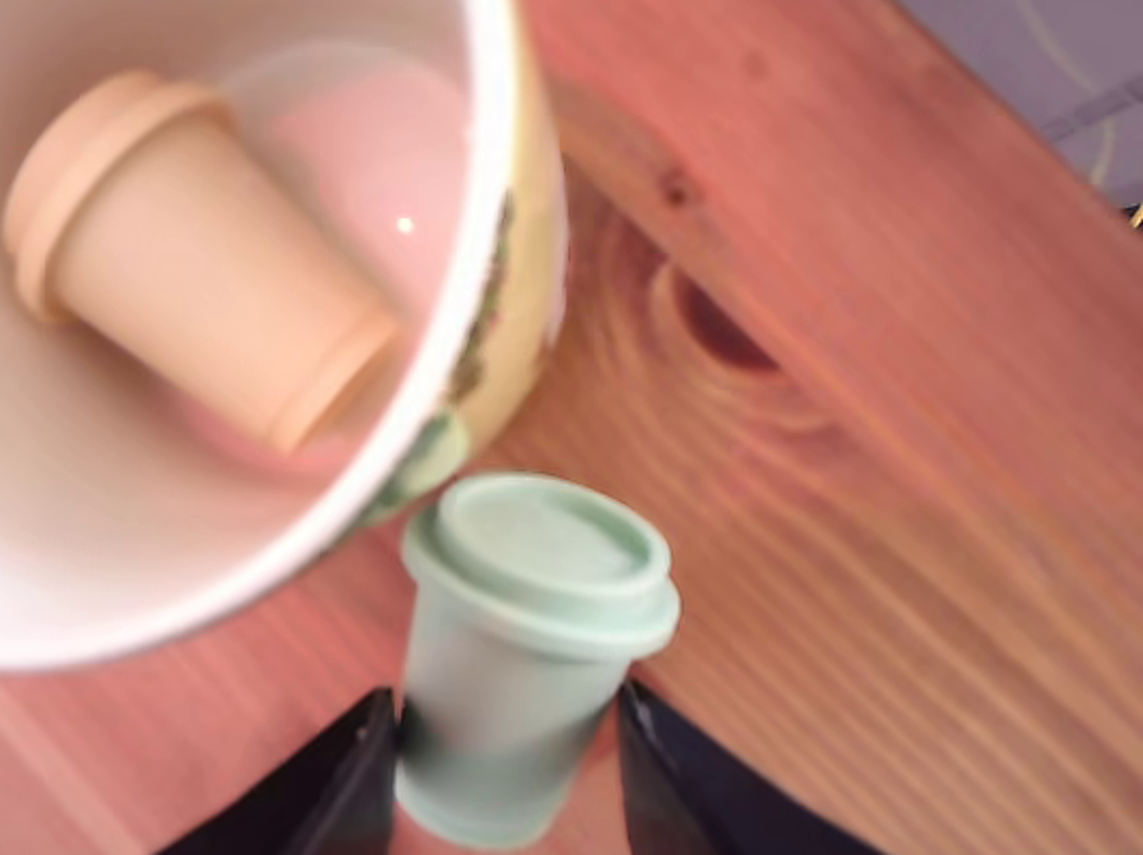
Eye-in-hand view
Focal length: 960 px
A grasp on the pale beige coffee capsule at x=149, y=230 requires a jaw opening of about 3 centimetres.
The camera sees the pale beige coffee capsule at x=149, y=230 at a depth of 11 centimetres.
